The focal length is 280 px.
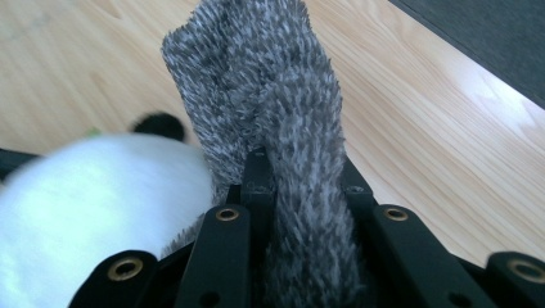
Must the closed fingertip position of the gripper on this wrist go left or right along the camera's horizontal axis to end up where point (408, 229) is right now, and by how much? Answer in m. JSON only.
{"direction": "right", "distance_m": 0.024}

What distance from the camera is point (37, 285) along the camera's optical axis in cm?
10.4

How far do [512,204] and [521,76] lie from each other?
1057 millimetres

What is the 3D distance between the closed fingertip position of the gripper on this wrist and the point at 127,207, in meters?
0.070

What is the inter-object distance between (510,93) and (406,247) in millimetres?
251

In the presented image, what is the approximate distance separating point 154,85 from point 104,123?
5.3 centimetres

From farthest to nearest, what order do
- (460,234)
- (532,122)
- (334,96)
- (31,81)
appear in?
(31,81) → (532,122) → (460,234) → (334,96)

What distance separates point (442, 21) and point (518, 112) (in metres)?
1.023

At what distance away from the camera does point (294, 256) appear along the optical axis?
0.070m

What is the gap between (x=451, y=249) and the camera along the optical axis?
7.79 inches

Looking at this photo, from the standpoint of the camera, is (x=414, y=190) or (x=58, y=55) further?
(x=58, y=55)

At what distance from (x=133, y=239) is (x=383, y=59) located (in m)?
0.236

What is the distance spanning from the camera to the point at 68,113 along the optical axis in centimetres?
24.0

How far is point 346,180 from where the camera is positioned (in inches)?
3.24

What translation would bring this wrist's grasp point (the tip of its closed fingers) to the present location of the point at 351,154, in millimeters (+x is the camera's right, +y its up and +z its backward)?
(54, 6, -108)

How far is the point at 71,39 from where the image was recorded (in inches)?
10.33

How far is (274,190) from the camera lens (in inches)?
3.15

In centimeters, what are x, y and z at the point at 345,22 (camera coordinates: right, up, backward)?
(6.8, 12.2, -25.8)

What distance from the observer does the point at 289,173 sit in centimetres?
7.9

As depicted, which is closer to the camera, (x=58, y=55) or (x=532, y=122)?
(x=532, y=122)

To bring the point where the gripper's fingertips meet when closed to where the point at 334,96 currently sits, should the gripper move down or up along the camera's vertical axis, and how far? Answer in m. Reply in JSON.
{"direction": "up", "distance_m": 0.026}

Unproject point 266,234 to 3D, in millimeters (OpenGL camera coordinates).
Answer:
(-1, -22, -77)

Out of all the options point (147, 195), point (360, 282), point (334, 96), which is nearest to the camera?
point (360, 282)

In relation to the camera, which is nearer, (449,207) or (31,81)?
(449,207)

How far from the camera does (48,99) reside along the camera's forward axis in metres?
0.245

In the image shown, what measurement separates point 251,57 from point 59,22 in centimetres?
26.8

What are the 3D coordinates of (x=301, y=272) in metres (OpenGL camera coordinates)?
(0.007, -0.029, -0.068)
